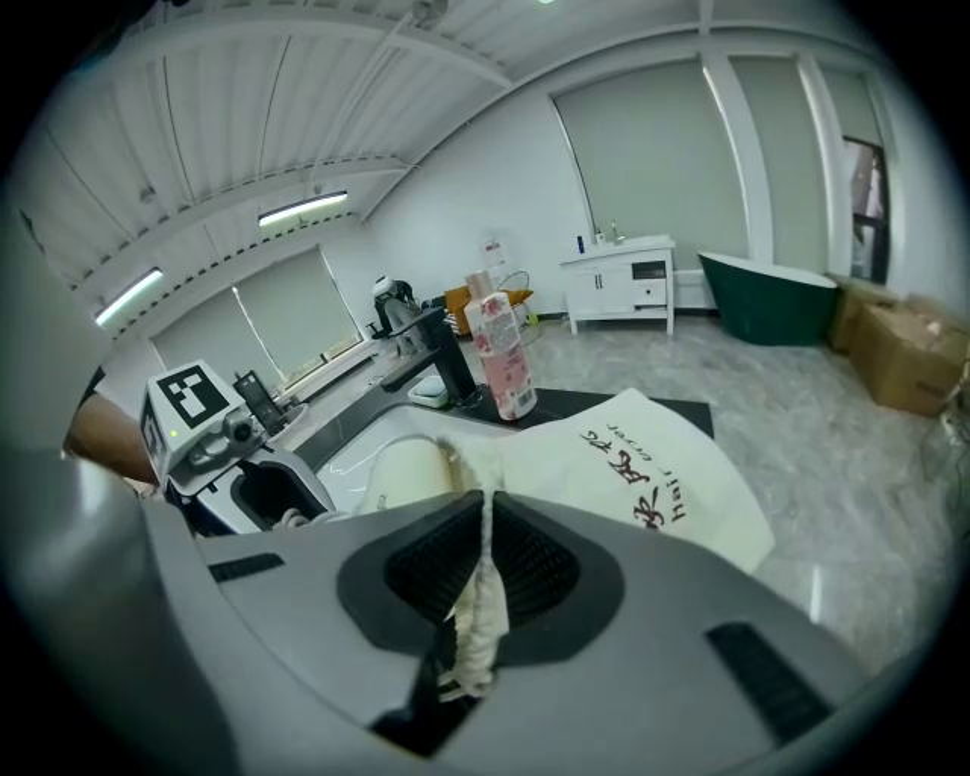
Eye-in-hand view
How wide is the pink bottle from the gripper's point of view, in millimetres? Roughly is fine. 60
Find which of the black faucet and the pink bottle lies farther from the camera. black faucet
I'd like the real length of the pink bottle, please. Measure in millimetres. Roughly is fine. 209
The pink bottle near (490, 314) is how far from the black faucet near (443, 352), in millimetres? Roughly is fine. 142
